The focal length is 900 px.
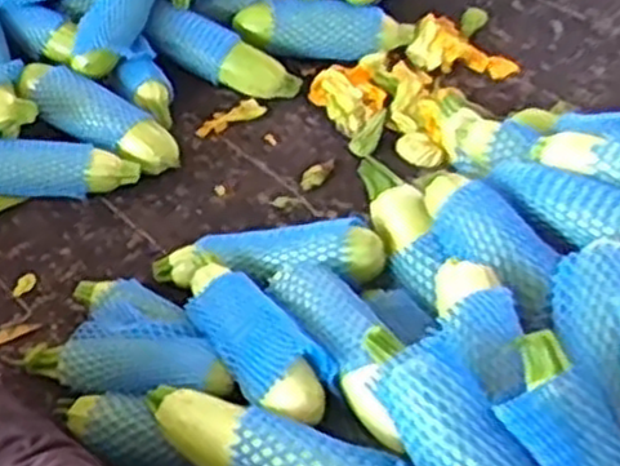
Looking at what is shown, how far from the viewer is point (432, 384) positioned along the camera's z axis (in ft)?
2.241

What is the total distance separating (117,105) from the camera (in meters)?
1.060

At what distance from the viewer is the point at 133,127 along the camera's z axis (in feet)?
3.460

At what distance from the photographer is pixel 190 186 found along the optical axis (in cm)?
108.2

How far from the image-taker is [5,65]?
3.626 ft

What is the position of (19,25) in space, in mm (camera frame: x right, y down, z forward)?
(-380, -277, 1145)

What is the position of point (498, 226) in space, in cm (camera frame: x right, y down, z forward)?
(15.1, -0.8, 86.9)

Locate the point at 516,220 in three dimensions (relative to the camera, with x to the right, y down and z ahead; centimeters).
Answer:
(16.6, -1.4, 87.3)

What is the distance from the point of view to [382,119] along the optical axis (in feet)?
3.833

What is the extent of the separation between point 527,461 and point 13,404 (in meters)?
0.361

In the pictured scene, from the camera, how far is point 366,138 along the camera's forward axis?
116.3 centimetres

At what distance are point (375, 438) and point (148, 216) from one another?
1.329 feet

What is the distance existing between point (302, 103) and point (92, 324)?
1.494 ft

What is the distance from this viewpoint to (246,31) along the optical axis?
1.237 meters

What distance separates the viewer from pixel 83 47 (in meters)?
1.117

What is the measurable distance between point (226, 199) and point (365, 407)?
391 mm
